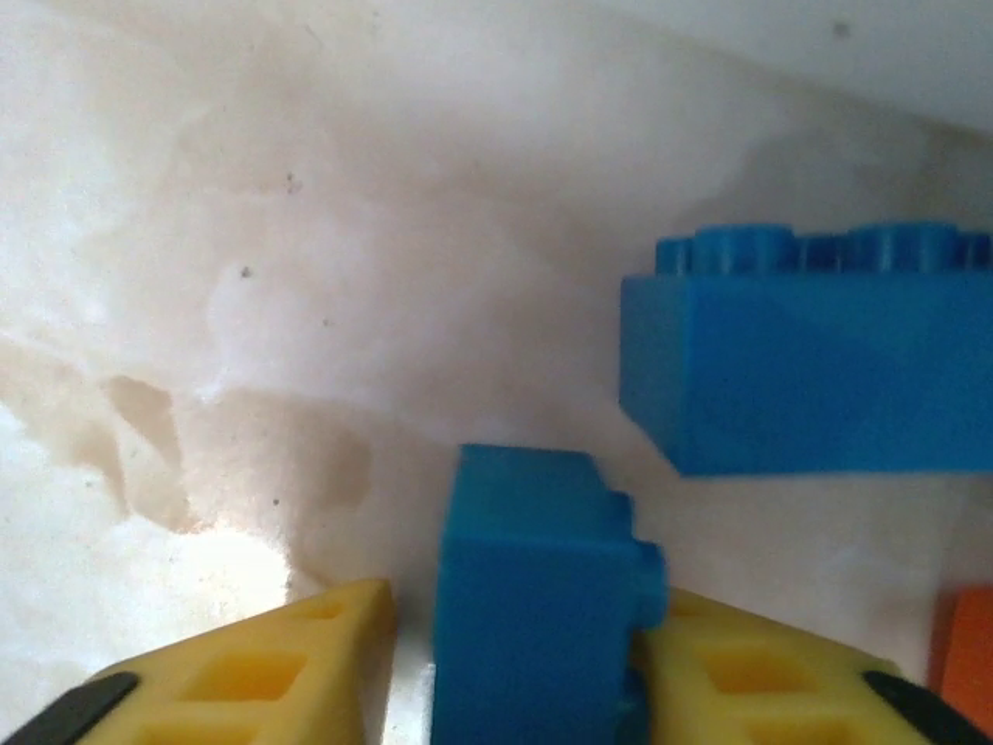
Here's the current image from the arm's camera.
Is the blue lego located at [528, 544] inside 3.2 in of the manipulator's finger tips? yes
